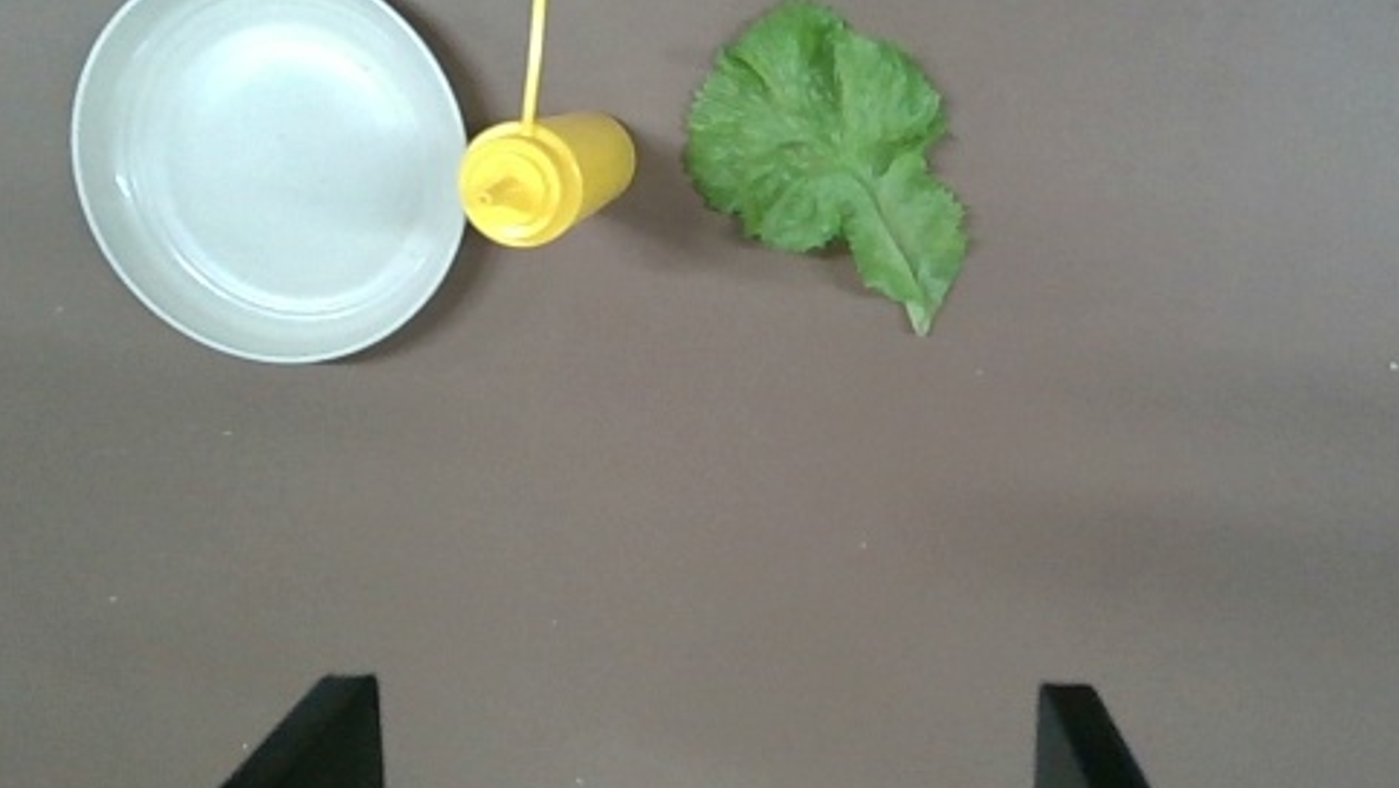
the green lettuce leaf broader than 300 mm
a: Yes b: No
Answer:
b
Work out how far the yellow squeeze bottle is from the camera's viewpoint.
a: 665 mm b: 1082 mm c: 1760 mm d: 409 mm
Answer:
d
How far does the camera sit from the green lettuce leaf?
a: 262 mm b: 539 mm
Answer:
b
